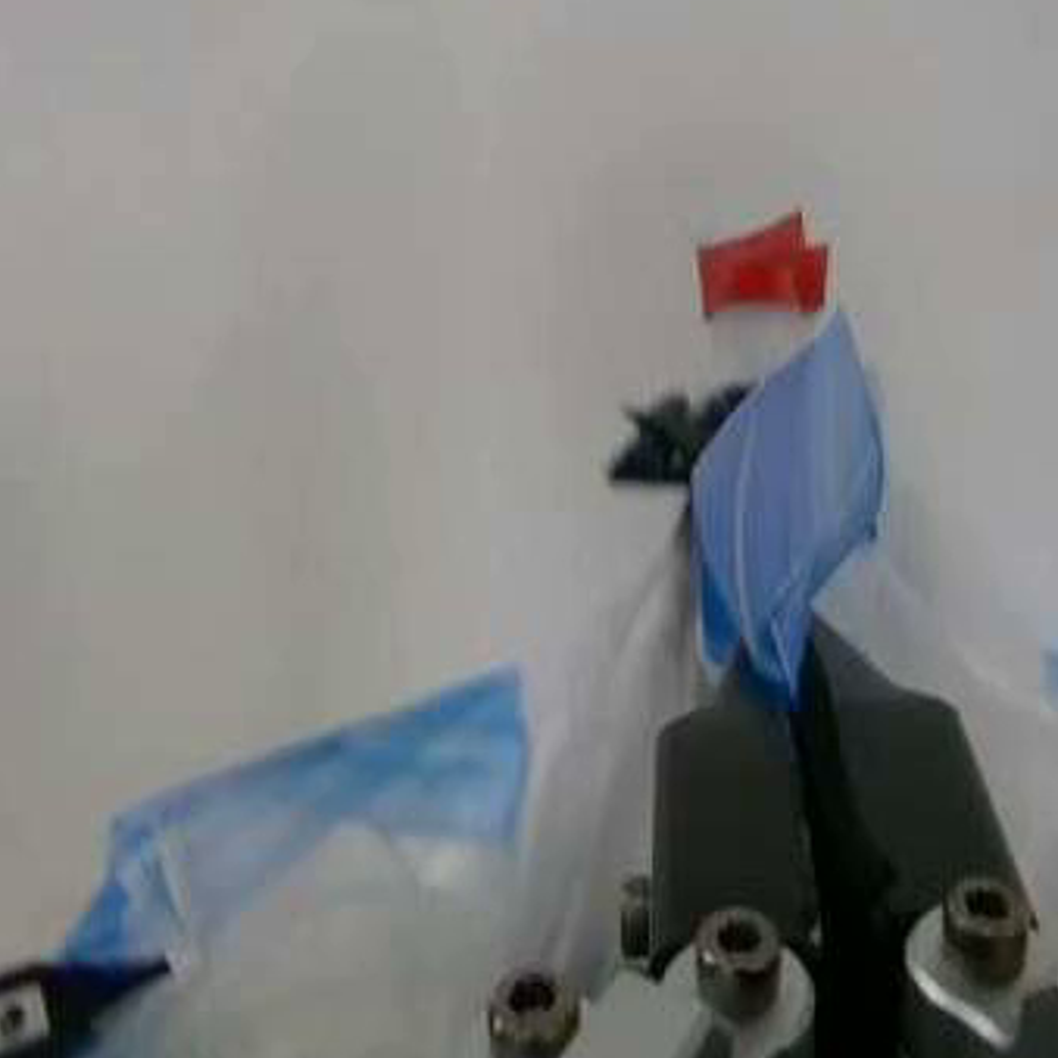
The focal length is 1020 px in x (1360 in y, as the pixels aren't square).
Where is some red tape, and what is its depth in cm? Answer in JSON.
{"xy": [759, 266], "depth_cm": 44.6}
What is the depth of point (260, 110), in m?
0.576
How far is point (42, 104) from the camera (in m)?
0.658
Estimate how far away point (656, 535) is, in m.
0.466
